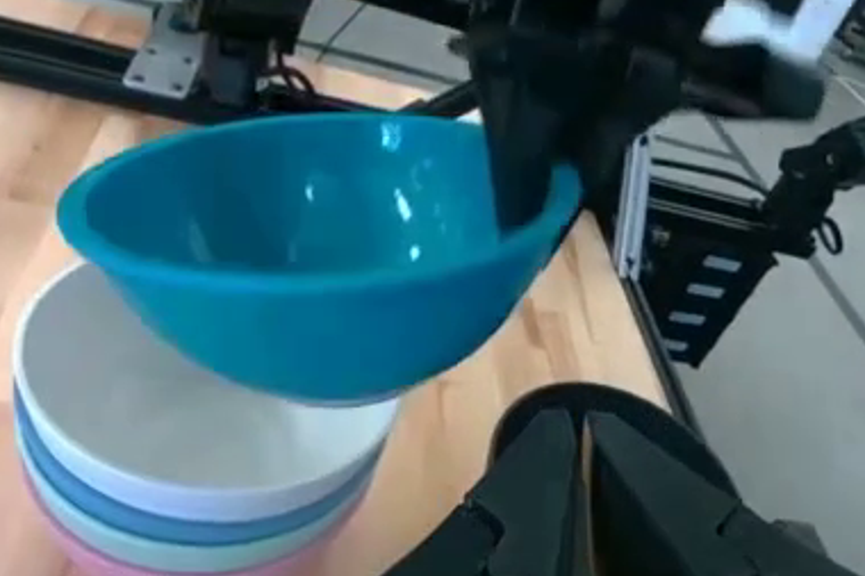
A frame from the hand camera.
how wide would u say the blue bowl at (294, 242) is
[A] 12 centimeters [B] 36 centimeters [C] 25 centimeters [D] 17 centimeters
-> A
